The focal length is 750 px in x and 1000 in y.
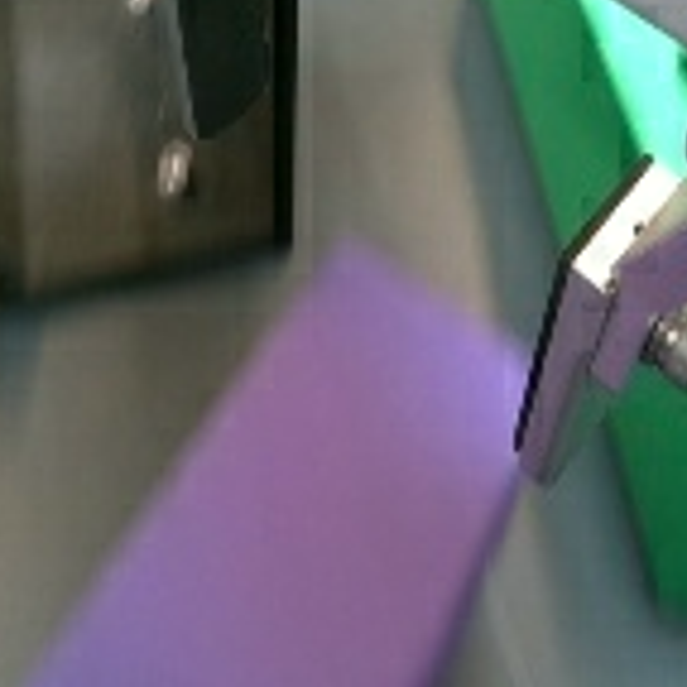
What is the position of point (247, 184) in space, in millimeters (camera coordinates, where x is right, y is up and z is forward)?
(-30, 37, 233)

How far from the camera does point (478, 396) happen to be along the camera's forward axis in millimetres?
162

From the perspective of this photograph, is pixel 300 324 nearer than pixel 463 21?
Yes

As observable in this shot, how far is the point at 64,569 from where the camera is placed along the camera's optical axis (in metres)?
0.17

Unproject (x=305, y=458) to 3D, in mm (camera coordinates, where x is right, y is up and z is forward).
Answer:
(-8, -18, 151)

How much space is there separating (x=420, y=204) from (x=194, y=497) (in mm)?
127

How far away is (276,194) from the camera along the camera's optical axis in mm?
217

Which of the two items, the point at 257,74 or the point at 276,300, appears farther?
the point at 276,300

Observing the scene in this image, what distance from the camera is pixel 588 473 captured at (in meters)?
0.20

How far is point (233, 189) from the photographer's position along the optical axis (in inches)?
9.14

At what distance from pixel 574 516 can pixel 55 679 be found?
0.13 m

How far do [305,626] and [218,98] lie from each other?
0.09 meters

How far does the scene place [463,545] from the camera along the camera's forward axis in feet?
0.47

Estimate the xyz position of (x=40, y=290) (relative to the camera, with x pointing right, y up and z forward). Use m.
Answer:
(-0.084, 0.011, 0.208)

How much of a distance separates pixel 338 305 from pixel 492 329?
0.216ft

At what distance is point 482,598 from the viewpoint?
17.7 centimetres

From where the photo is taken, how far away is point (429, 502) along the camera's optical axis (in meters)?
0.15

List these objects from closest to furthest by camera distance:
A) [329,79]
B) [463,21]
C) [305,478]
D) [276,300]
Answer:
1. [305,478]
2. [276,300]
3. [329,79]
4. [463,21]

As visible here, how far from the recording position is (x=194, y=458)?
0.488 feet

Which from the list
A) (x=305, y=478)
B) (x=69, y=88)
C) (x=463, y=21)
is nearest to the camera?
(x=305, y=478)

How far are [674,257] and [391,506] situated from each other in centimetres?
6.5

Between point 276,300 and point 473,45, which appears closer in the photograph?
point 276,300

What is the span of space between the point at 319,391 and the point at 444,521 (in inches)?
1.33
